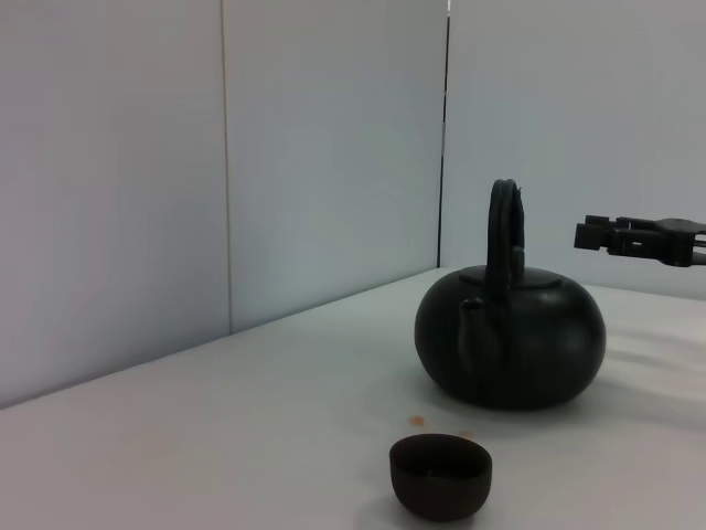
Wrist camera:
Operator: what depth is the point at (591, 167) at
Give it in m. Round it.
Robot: Approximately 0.84 m.
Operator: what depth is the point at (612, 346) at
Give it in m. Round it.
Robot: Approximately 0.62 m.
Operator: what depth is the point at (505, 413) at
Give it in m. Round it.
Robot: Approximately 0.47 m.
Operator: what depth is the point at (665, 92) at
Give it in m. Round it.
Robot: Approximately 0.78 m.
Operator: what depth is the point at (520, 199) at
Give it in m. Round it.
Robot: Approximately 0.48 m.
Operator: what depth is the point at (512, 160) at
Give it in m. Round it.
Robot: Approximately 0.90 m.
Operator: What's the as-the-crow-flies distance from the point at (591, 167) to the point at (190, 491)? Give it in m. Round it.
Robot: 0.66 m
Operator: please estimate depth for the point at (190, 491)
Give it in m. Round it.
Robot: It's 0.37 m away.
